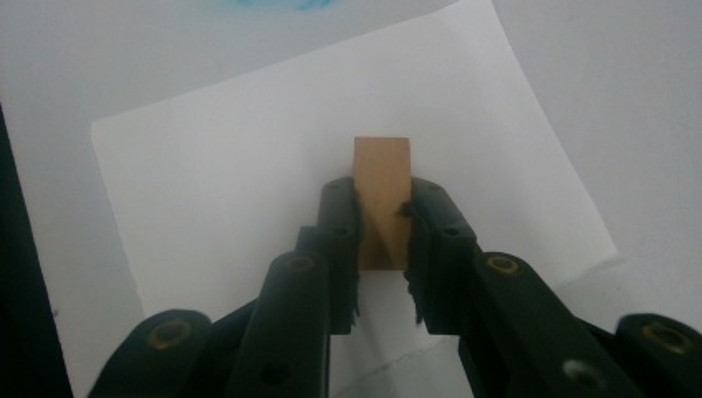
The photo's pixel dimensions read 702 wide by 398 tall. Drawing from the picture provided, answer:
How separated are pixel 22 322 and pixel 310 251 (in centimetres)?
9.6

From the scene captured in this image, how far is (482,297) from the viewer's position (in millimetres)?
66

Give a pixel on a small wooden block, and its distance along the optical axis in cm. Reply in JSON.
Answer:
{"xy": [381, 194], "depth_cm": 9.3}

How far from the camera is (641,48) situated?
134 mm

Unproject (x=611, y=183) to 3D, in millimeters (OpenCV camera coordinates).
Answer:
(89, -5, 122)

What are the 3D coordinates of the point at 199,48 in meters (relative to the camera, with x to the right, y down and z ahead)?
(-0.052, -0.052, 0.124)

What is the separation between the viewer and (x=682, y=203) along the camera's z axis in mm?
122

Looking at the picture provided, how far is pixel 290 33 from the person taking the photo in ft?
0.417

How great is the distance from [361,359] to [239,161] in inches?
2.83

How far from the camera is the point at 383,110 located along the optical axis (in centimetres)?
12.3

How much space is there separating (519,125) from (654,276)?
0.065 meters

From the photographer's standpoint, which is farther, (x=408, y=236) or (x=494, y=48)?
(x=494, y=48)

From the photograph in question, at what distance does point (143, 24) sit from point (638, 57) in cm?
18.0

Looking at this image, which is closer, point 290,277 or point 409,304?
point 290,277

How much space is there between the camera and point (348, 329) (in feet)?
0.258

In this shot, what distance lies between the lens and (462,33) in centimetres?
13.1

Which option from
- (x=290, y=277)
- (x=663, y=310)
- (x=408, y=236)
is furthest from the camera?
(x=663, y=310)

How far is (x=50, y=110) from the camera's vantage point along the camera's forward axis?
117mm
